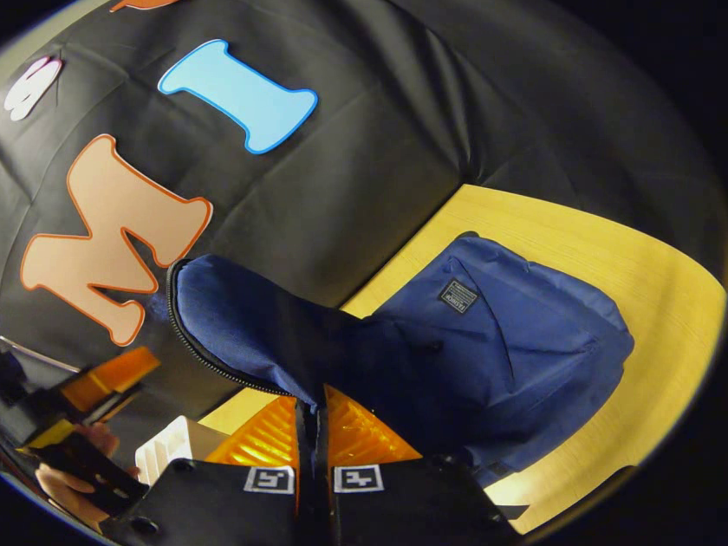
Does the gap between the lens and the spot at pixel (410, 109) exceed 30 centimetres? yes
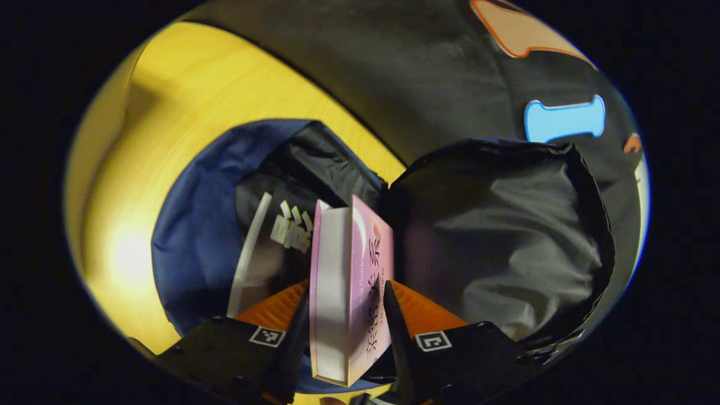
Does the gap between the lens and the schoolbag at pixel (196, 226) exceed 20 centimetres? no
